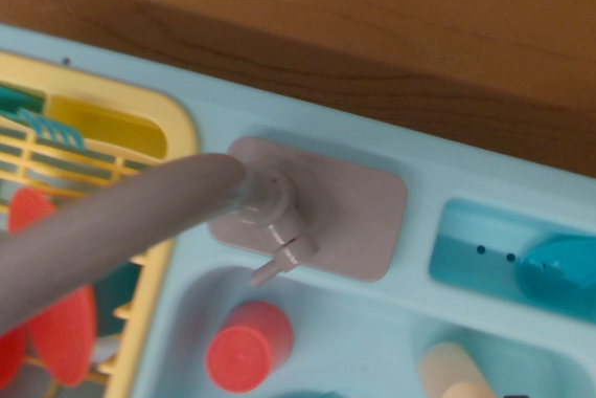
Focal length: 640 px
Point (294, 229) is 0.152 meters above the table.
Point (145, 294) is 0.111 meters above the table.
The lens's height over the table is 0.399 meters.
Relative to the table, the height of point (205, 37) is 0.000 meters.
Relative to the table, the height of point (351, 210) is 0.118 meters.
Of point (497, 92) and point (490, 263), point (490, 263) is higher.
